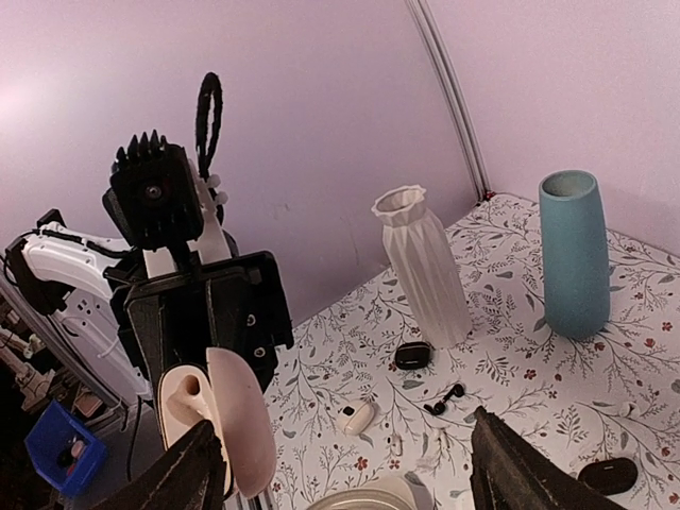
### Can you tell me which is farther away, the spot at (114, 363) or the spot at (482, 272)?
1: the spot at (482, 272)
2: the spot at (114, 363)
1

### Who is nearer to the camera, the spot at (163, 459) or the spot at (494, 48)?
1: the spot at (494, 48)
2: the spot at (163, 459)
2

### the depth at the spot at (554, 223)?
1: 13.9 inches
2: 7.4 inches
1

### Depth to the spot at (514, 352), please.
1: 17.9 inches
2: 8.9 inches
1

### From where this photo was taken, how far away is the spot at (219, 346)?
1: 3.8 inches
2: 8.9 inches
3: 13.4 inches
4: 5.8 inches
4

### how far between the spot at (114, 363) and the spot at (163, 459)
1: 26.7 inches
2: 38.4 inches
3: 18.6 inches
3

